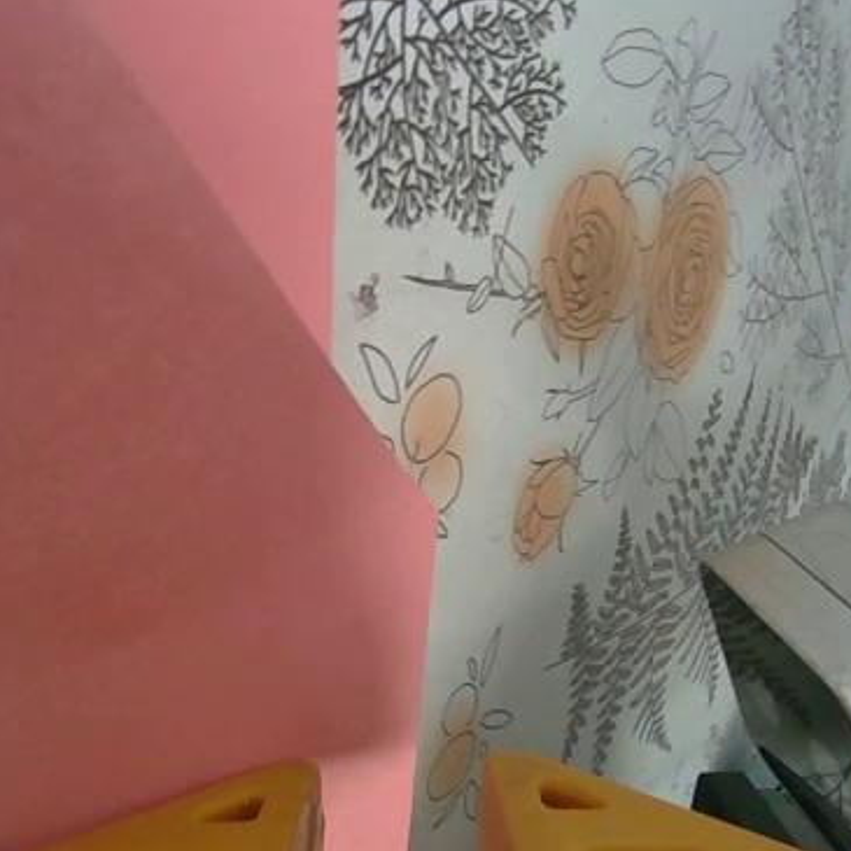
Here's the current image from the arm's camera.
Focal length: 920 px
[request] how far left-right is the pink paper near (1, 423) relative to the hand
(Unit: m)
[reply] Just about 0.030 m to the left.
